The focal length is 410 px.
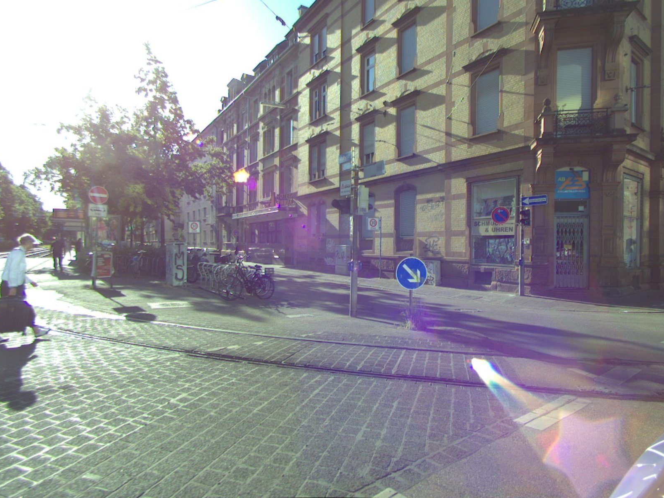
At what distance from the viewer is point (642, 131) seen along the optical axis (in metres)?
12.1

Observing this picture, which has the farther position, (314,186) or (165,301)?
(314,186)

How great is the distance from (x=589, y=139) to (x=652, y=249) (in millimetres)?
5828

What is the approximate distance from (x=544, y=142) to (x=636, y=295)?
5462 millimetres

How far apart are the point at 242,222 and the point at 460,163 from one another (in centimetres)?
2780

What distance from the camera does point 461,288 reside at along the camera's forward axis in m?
16.3

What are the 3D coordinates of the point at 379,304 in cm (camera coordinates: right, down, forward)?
(143, 161, 1238)

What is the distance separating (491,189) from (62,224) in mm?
29404

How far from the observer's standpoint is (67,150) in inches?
1400

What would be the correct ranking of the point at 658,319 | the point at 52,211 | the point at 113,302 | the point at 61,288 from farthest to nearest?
the point at 52,211 > the point at 61,288 > the point at 113,302 > the point at 658,319

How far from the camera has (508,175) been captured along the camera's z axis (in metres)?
14.7

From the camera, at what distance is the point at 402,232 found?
20.1m

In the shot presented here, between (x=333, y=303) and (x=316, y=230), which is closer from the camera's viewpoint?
(x=333, y=303)

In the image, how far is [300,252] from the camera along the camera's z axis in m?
28.7

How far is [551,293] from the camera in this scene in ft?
44.8

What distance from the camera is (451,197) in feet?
55.6

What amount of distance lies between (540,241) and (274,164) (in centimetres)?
2288

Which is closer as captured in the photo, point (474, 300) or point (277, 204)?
point (474, 300)

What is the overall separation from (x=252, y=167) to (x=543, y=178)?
28.2 m

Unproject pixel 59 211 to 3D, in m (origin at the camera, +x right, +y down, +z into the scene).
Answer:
(-15.96, -2.13, 23.98)

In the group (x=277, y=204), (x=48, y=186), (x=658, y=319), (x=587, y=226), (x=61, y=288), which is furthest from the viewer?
(x=48, y=186)

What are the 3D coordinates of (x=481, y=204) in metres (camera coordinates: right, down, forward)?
(5.79, -1.65, 15.99)

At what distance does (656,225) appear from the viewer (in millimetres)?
15269
